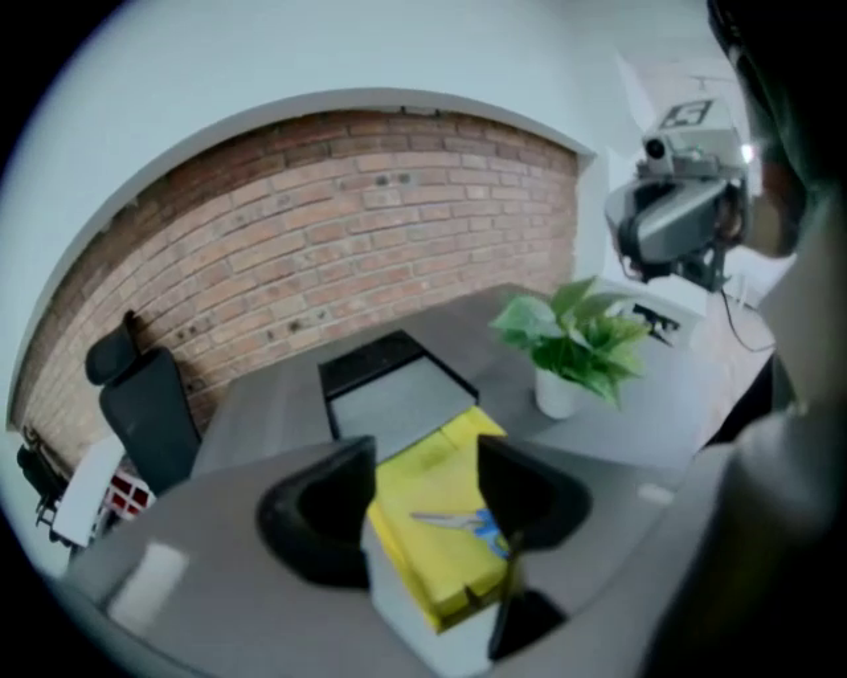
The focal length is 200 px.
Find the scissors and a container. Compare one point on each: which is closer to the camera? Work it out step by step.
Scissors: pixel (463, 523), depth ≈ 17.0 cm
Container: pixel (391, 396), depth ≈ 30.5 cm
Comparison: 17.0 < 30.5
Answer: scissors
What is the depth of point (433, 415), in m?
0.26
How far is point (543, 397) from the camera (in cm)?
28.1
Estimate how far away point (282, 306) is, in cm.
52.5
